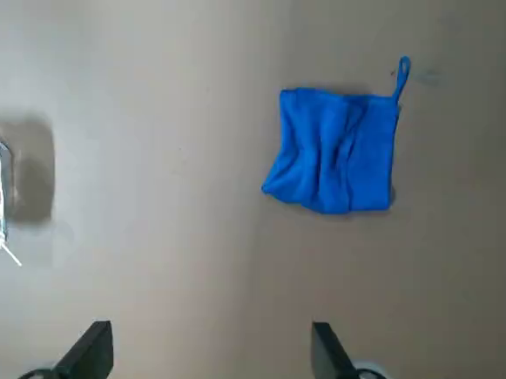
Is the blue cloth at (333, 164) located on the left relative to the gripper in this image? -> no
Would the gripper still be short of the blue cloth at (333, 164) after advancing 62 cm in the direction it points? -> no
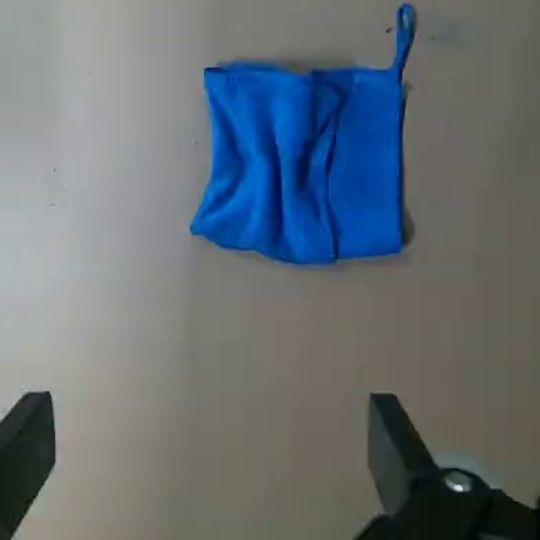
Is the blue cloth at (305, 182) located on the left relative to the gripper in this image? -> no
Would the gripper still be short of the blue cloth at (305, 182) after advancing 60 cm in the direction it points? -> no
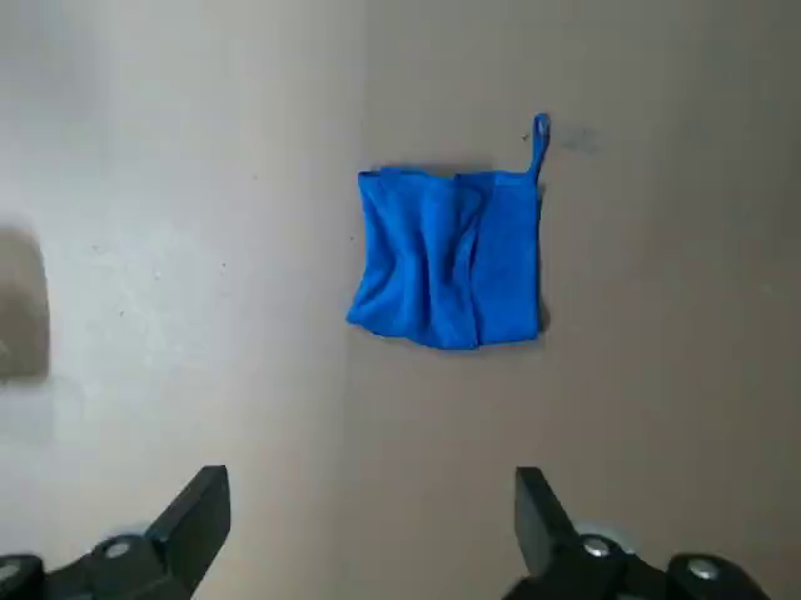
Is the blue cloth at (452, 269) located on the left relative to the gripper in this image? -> no
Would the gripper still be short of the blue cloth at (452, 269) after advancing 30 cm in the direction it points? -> no
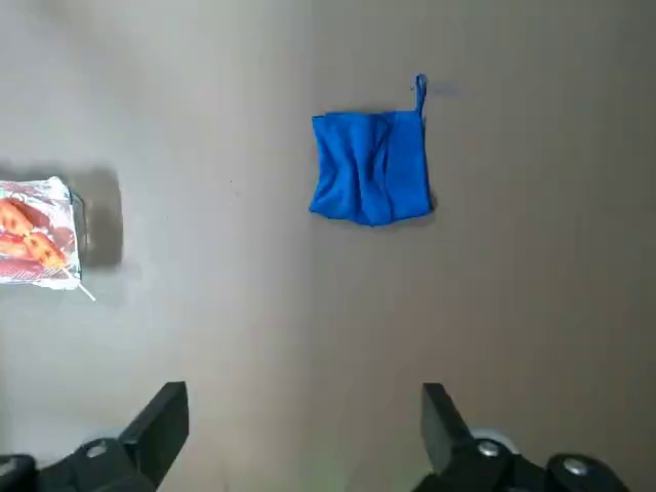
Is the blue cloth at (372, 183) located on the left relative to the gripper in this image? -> no
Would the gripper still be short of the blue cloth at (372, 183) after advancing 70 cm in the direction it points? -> no
